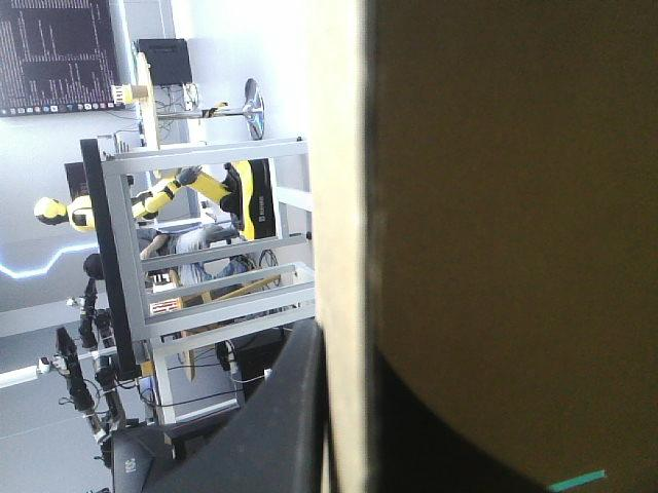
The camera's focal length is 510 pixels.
Looking at the surface at column 279, row 253 and the surface at column 55, row 268, the camera sits closer to the surface at column 279, row 253.
Measured from the camera, the farther of the surface at column 32, row 435 and the surface at column 248, row 310 is the surface at column 32, row 435.
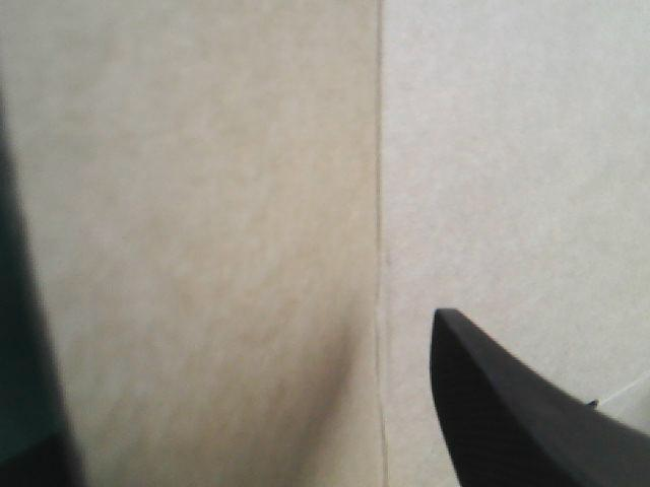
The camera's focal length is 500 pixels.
Looking at the surface at column 433, row 467 and the surface at column 418, row 234, the camera sits closer to the surface at column 418, row 234.
